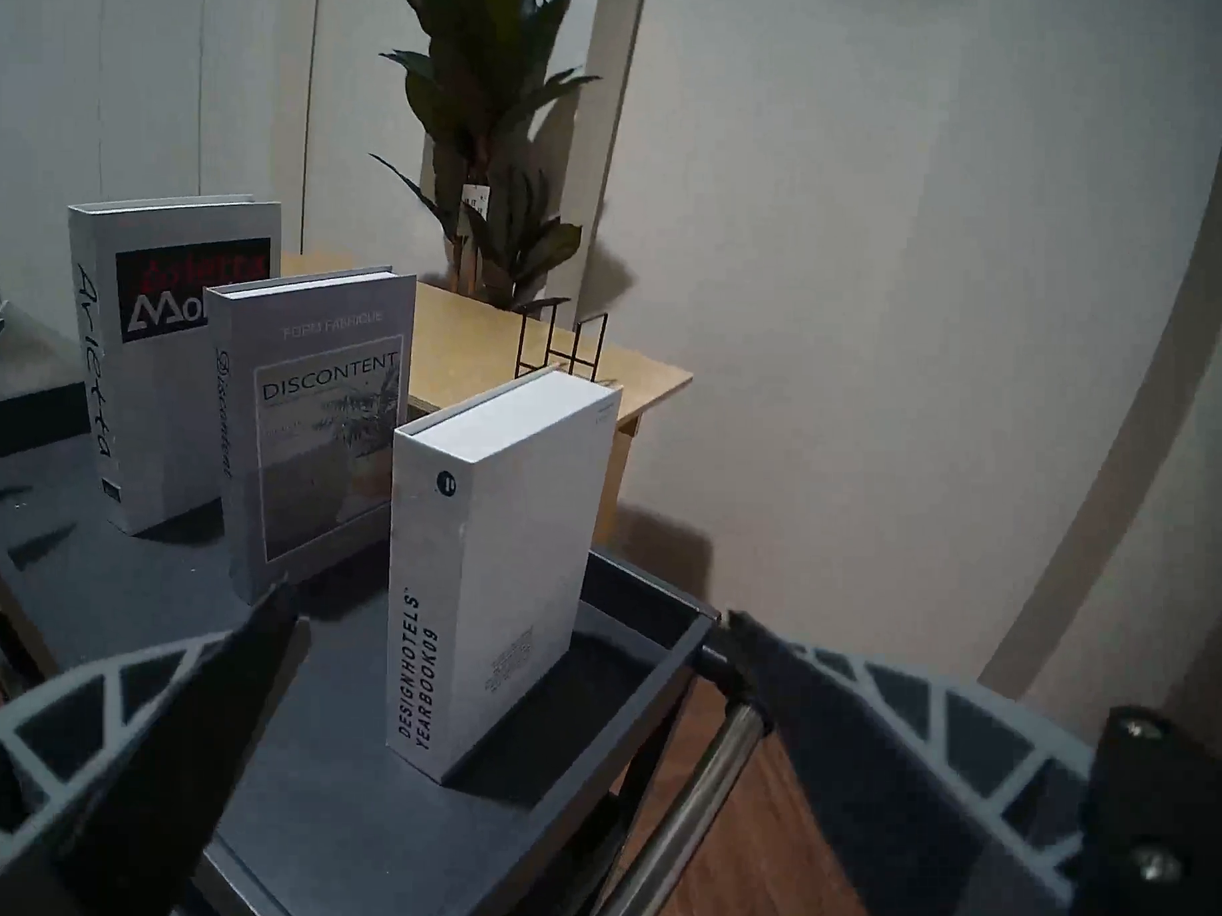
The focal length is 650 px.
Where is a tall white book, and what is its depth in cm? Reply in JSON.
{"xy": [145, 255], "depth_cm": 45.8}
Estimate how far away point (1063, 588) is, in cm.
130.7
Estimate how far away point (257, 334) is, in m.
0.410
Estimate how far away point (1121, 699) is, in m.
1.261
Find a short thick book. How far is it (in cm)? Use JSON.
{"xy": [495, 475], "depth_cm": 30.4}
